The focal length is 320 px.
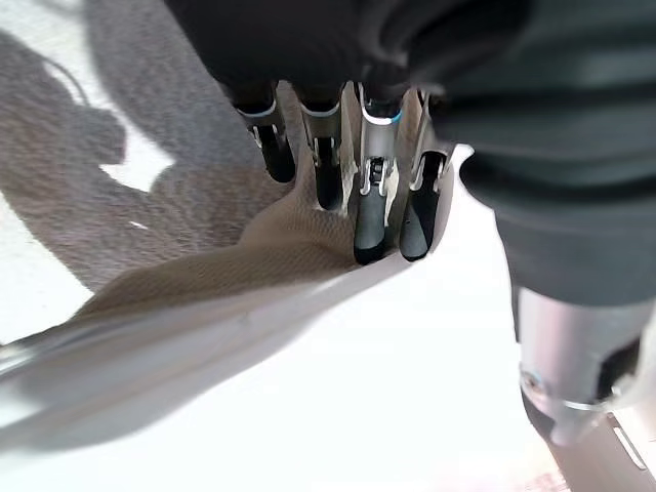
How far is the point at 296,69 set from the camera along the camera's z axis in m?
0.078

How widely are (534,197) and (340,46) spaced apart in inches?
1.95

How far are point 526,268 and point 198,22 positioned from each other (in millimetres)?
92

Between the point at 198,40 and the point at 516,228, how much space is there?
3.33 inches

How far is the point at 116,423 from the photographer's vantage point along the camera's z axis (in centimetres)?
12.6

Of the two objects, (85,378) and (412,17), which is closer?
(412,17)

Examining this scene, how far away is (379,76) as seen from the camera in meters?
0.075

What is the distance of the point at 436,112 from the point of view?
66mm

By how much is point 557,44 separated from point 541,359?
75 millimetres

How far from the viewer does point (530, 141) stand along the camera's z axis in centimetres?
5.6

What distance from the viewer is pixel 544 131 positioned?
53 mm

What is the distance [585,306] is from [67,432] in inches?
6.95

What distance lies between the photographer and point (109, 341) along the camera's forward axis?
4.73 inches

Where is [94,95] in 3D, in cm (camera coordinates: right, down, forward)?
(-22.2, -15.6, 29.7)

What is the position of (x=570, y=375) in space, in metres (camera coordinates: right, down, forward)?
(0.062, 0.030, 0.086)

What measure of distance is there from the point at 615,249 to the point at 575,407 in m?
0.055

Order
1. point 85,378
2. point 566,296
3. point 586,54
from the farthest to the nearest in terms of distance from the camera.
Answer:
point 85,378
point 566,296
point 586,54

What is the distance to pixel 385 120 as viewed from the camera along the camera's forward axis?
0.383ft

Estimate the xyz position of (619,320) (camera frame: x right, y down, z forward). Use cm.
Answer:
(6.4, 1.3, 7.2)

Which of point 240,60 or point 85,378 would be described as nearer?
point 240,60

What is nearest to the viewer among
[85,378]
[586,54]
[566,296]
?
[586,54]

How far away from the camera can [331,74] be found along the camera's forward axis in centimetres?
7.7

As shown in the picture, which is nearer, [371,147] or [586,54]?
[586,54]
